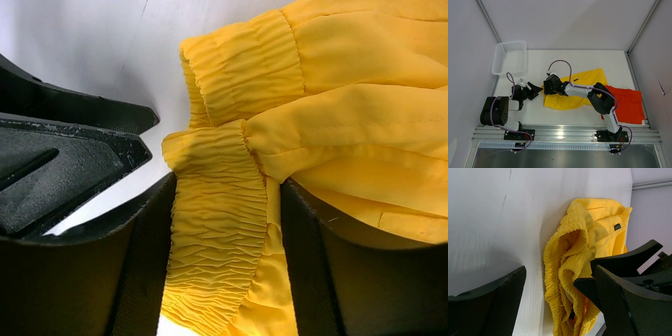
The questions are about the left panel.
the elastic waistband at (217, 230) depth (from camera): 5.0 in
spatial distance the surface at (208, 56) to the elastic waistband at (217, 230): 3.2 in
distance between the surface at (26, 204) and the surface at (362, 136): 5.8 in
